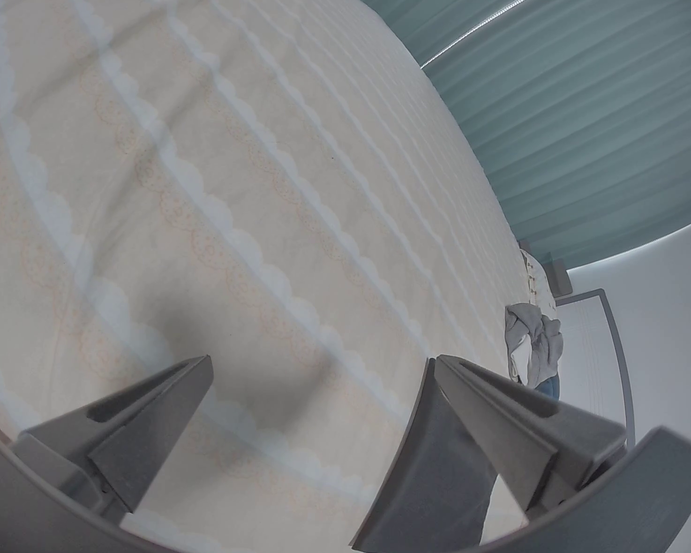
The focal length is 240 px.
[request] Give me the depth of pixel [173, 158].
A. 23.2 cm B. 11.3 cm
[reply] B
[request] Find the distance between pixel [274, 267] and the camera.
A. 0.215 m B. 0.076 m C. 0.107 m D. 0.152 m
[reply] D
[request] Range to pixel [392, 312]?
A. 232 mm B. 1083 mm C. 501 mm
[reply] A
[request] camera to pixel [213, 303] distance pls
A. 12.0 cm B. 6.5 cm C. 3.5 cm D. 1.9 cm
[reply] A
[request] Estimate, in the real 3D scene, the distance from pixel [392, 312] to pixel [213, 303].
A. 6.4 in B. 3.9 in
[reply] A
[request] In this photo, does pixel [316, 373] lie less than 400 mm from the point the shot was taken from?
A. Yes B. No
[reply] A
